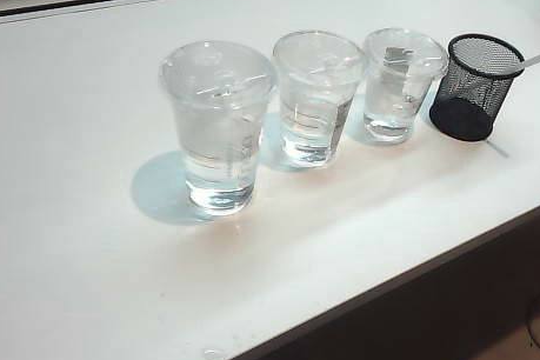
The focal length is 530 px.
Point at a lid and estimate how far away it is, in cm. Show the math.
Pixel: (410, 53)
Opposite edges: (366, 38), (447, 67)
Apparent span = sqrt((447 - 366)**2 + (67 - 38)**2) = 86 px
True span ~ 9.4 cm
Distance from the camera = focal length * true span / apparent span = 530 * 9.4 / 86 = 57.9 cm
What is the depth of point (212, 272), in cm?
48.1
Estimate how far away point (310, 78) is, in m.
0.51
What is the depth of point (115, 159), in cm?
55.5
